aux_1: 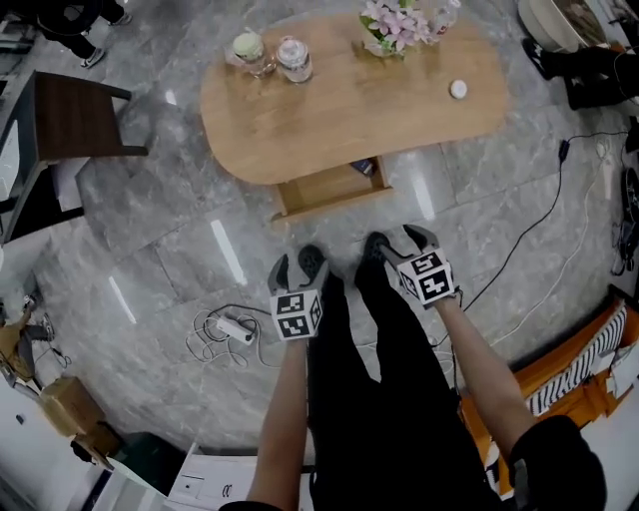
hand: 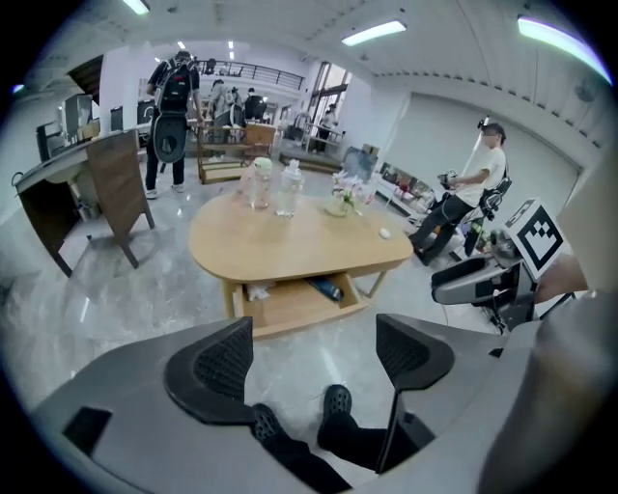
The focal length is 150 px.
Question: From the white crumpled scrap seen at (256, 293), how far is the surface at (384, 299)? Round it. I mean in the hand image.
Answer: About 36in

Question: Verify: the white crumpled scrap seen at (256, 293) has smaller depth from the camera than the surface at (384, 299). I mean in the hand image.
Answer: Yes

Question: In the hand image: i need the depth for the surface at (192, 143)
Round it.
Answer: About 75in

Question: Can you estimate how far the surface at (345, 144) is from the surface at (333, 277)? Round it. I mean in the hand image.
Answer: About 168in

